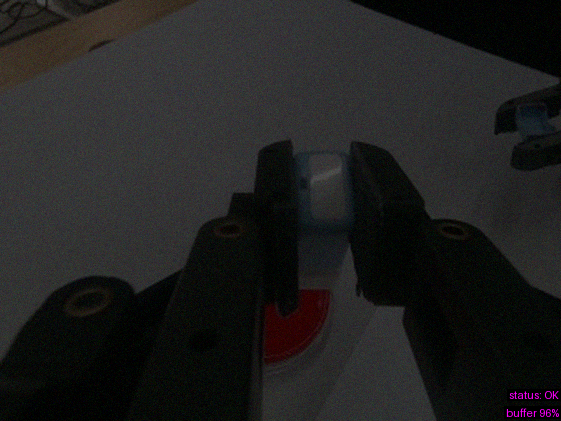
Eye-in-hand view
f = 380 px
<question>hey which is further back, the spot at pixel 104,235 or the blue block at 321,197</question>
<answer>The spot at pixel 104,235 is the more distant one.</answer>
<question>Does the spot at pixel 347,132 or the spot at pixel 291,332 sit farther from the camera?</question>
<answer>The spot at pixel 347,132, by depth.</answer>
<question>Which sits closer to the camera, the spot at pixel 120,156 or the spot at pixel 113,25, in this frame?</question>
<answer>The spot at pixel 120,156, by the look of it.</answer>
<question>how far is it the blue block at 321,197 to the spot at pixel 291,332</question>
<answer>Around 11.7 cm, point to point.</answer>
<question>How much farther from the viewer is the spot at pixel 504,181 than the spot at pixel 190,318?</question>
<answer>Estimated 23.8 cm.</answer>
